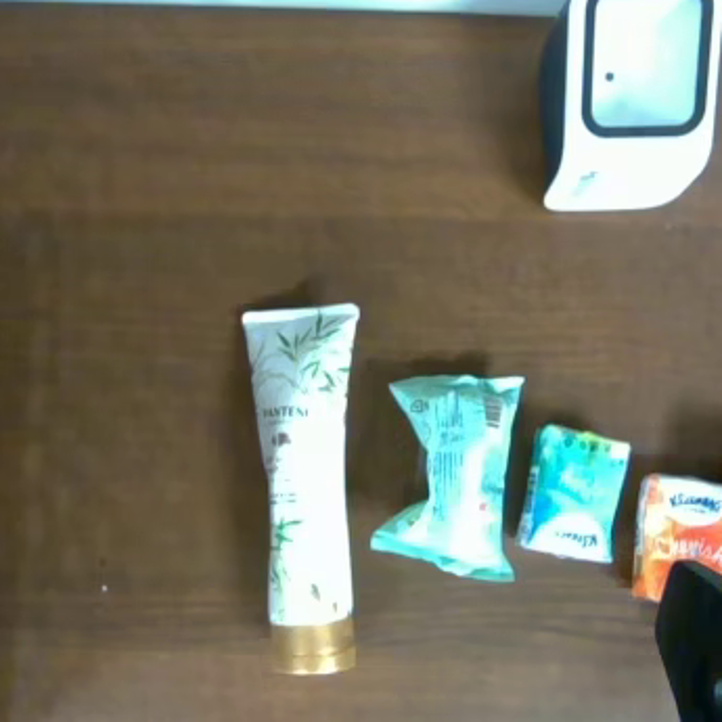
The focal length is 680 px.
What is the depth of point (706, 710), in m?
0.084
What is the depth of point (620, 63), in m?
0.390
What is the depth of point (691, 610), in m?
0.088
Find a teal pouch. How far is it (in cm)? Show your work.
Location: (459, 407)
Edges: (442, 568), (450, 378)
Apparent size = √((450 - 442)² + (568 - 378)²) = 190 px
Real size ≈ 11.1 cm
Distance from the camera = focal length × real size / apparent size = 680 × 11.1 / 190 = 39.7 cm
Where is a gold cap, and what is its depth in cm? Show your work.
Location: (310, 647)
Edges: (273, 653), (354, 644)
Apparent size = √((354 - 273)² + (653 - 644)²) = 81 px
Real size ≈ 4.6 cm
Distance from the camera = focal length × real size / apparent size = 680 × 4.6 / 81 = 38.6 cm
